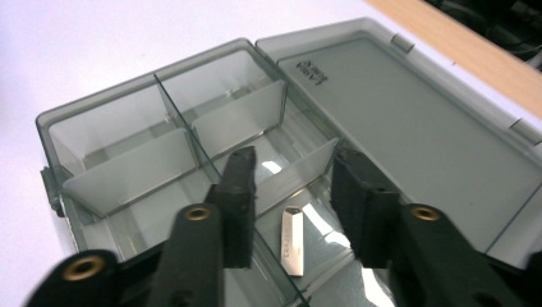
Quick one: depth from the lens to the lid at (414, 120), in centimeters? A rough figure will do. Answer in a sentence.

Looking through the camera, the lid at (414, 120) is about 20 cm away.

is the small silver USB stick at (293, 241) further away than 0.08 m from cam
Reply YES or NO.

YES

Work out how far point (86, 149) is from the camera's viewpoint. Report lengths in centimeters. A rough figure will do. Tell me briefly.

Point (86, 149) is at a depth of 17 cm.

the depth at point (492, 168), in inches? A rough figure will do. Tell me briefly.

The depth of point (492, 168) is 7 in.

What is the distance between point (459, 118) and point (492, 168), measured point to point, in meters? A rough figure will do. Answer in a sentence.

Point (492, 168) lies at a distance from point (459, 118) of about 0.04 m.

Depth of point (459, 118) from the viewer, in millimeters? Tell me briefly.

The depth of point (459, 118) is 206 mm.

